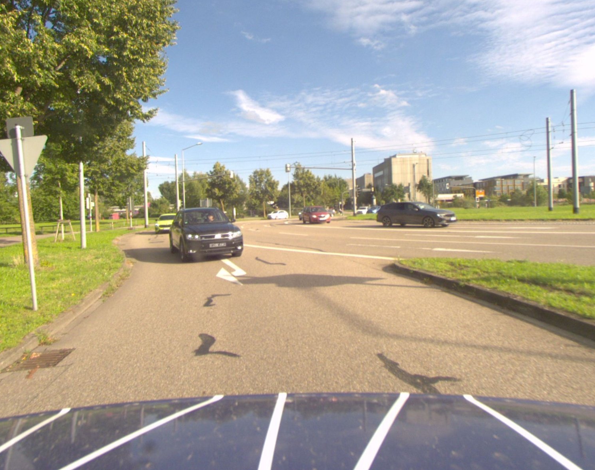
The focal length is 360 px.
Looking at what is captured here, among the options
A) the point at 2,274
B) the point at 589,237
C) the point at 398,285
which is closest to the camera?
the point at 398,285

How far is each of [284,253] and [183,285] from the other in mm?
4905

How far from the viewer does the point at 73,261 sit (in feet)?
40.1

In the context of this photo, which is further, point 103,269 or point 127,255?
point 127,255

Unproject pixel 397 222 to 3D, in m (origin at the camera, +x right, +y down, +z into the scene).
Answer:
(5.76, -0.76, 21.10)

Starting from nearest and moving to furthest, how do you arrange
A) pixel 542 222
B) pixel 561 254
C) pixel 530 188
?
pixel 561 254 → pixel 542 222 → pixel 530 188

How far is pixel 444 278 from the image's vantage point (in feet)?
23.6

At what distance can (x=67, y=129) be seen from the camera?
33.6 ft

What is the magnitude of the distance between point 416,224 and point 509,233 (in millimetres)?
5082

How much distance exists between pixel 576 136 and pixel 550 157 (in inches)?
349

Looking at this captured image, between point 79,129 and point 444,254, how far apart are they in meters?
12.2

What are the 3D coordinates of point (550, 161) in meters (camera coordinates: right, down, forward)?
(22.90, -6.76, 33.43)

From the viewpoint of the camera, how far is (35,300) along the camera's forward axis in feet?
22.2

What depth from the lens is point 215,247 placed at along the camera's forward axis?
1045 cm

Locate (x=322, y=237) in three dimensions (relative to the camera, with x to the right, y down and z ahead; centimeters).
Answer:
(119, 10, 1762)

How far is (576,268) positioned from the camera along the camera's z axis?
8.42 metres

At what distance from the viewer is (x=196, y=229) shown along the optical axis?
36.5 ft

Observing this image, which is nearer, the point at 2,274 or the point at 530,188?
the point at 2,274

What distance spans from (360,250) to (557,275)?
630 cm

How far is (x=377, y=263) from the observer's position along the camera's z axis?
393 inches

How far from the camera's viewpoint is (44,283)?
8.31 meters

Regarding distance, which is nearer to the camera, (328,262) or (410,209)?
(328,262)

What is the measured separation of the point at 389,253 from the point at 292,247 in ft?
14.4
